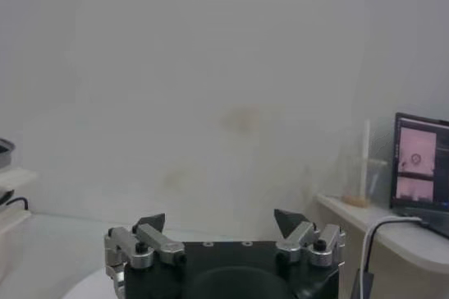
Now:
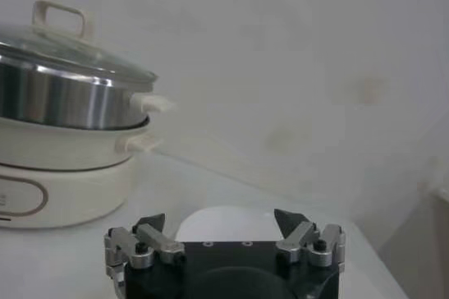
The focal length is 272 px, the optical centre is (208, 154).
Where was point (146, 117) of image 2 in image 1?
[6, 192]
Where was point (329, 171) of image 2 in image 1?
[226, 199]
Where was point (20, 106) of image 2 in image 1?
out of view
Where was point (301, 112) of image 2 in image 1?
[189, 150]
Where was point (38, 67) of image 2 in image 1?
out of view
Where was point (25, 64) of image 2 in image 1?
out of view
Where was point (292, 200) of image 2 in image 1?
[199, 233]
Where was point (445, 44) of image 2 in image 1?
[290, 77]
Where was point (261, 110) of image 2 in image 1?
[151, 154]
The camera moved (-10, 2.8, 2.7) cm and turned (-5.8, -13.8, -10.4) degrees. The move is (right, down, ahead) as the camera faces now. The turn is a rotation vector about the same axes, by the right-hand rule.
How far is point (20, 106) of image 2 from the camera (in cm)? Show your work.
Match in image 1: out of view, so can't triangulate
Estimated depth ≈ 28.2 cm
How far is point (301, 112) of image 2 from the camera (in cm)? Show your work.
Match in image 1: (189, 150)
Lens distortion: small
Without the rotation = (189, 150) rotated by (5.8, 13.8, 10.4) degrees = (258, 125)
Parallax in x = 258 - 301 = -43 px
Pixels from centre = 258 - 208 = 50 px
Depth = (focal length × move right - pixels from centre × move ahead) / parallax = (272 × (-10) - 50 × 2.7) / (-43) = (-2720 - 135) / (-43) = -2855 / (-43) = 66.4 cm
